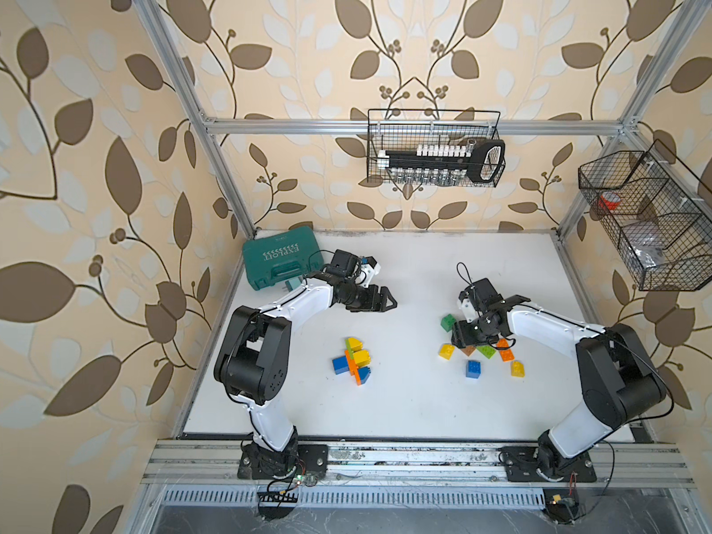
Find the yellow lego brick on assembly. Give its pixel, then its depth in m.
(362, 358), 0.896 m
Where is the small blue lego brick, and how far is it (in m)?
(341, 365), 0.884 m
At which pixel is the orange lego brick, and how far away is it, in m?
(354, 368), 0.872 m
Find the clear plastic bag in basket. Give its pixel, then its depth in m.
(649, 243), 0.753 m
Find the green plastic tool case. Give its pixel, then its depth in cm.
(271, 260), 108.9 cm
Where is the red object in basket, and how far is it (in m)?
(608, 200), 0.895 m
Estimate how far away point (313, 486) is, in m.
0.72
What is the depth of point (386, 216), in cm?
120.8
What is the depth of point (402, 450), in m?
0.78
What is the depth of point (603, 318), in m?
1.05
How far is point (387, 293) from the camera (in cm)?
84.0
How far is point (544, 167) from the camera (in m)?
1.06
